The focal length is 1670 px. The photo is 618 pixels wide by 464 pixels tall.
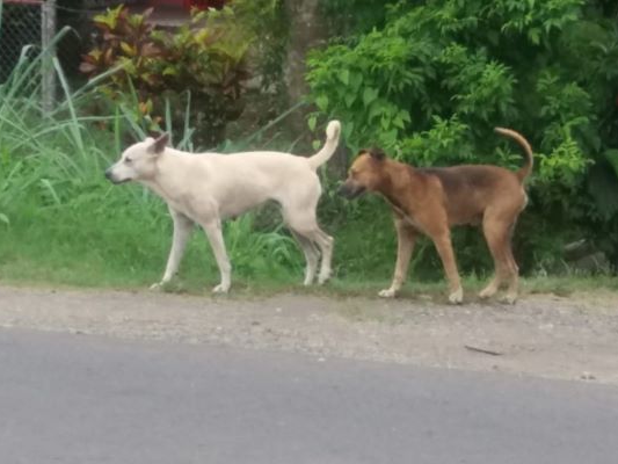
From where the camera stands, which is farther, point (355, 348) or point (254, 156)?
point (254, 156)

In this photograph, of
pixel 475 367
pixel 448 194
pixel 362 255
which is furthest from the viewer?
pixel 362 255

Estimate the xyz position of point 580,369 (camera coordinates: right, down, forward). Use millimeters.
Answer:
(1392, 705, 8559)

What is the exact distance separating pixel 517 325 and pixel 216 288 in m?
1.92

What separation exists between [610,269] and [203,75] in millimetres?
4486

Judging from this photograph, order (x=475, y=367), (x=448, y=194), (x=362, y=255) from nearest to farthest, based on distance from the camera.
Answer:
(x=475, y=367) < (x=448, y=194) < (x=362, y=255)

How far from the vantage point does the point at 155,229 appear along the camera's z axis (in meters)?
12.0

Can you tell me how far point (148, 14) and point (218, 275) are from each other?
5427 millimetres

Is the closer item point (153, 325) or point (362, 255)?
point (153, 325)

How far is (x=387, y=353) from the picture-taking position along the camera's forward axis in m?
8.77

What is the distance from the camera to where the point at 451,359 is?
869 centimetres

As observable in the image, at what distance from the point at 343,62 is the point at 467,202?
1.76 m

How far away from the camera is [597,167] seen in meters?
12.1

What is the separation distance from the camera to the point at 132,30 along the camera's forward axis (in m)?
15.1

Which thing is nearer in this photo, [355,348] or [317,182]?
[355,348]

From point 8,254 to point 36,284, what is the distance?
83 cm

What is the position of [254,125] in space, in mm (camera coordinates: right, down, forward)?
(-492, -958, 15090)

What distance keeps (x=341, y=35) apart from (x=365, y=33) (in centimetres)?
94

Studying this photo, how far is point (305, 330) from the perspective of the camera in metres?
9.24

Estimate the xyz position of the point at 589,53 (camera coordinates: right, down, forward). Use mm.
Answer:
(2062, -1308, 12265)

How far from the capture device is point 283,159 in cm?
1065

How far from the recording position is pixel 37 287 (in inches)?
407
